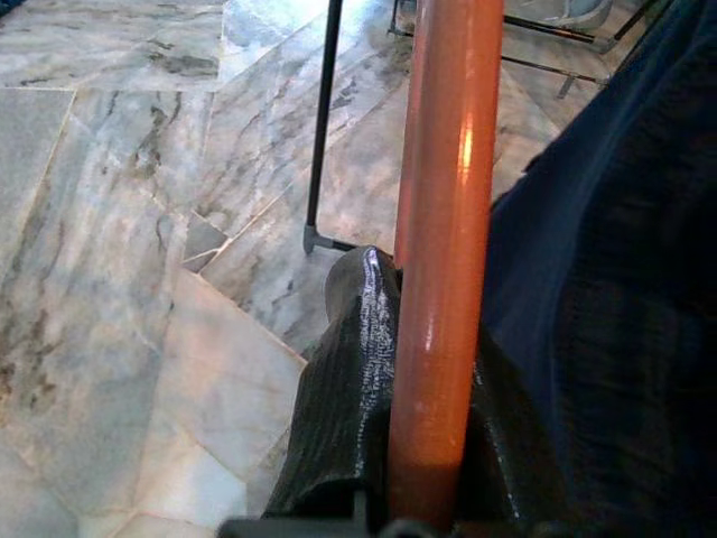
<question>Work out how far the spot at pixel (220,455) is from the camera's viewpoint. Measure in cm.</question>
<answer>It's roughly 70.8 cm from the lens.</answer>
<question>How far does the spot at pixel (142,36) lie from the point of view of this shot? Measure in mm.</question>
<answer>Looks like 1076 mm.</answer>
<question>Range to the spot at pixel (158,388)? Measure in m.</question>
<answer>It's about 0.745 m away.</answer>
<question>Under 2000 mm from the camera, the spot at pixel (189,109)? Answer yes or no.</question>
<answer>Yes.</answer>
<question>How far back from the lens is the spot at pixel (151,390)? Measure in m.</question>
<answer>Close to 0.743 m.</answer>
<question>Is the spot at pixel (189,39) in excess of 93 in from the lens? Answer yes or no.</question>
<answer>No.</answer>
